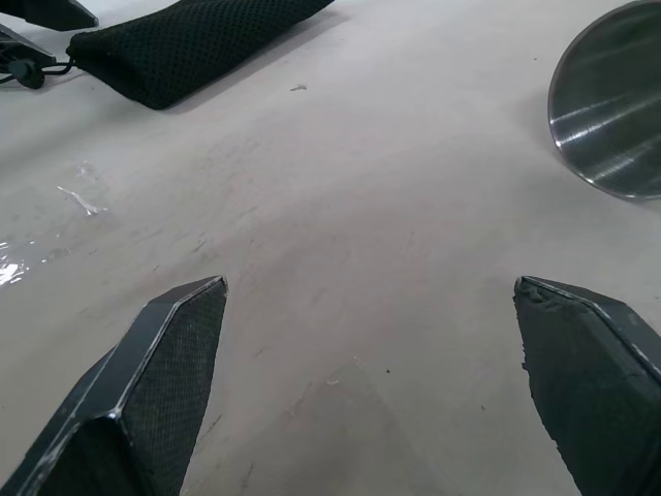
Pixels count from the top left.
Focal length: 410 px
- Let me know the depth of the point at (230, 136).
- Maybe 0.195 m.
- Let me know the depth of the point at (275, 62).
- Maybe 0.241 m.
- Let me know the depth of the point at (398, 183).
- Maybe 0.159 m.
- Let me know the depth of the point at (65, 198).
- Maybe 0.178 m.
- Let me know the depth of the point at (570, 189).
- Maybe 0.146 m.
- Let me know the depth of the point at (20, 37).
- Maybe 0.234 m.
